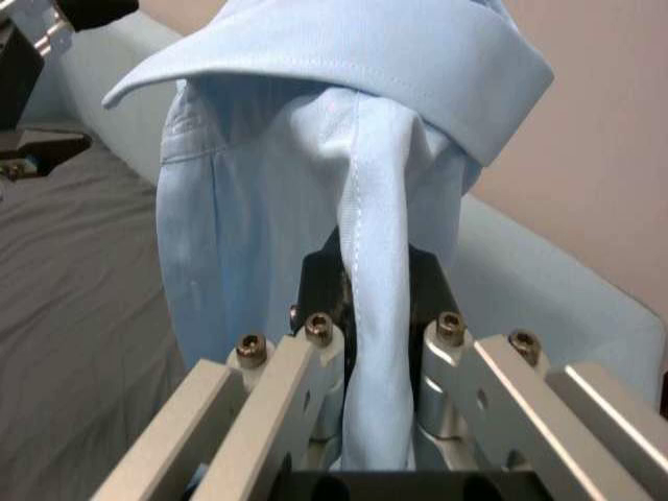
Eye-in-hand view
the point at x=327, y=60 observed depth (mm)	124
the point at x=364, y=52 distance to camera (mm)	121
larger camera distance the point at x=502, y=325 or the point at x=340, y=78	point at x=502, y=325
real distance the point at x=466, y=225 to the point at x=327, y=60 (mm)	562
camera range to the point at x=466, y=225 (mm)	627
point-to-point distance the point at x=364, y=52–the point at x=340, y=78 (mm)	11
